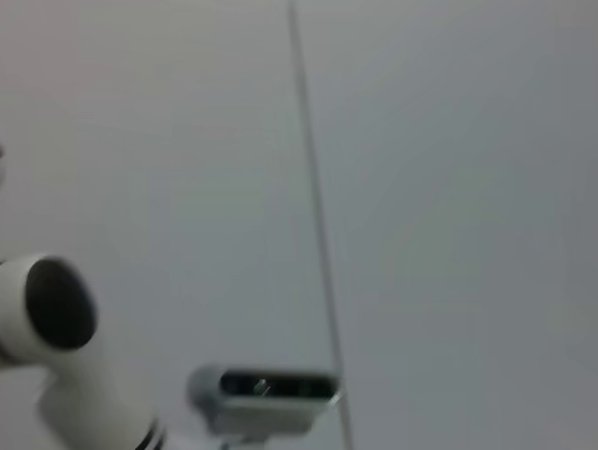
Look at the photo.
Next, the distance between the point at 547,216 and the point at 566,402. Give it in millimeters. Digits only.
212
Depth estimate for the point at 107,156, please. Give it in millimeters. Digits only.
910
camera to the point at 506,219 distance pls
Give it in millimeters. Digits only.
997
Less than 500 mm from the camera: is that where the point at 537,77 is? Reply YES or NO.
NO
I want to know how far the point at 506,150 is from the camera. Give it in millimeters. Digits only.
1005
Could you check if the point at 566,402 is closer to the camera than 640 mm? Reply YES or NO.
NO
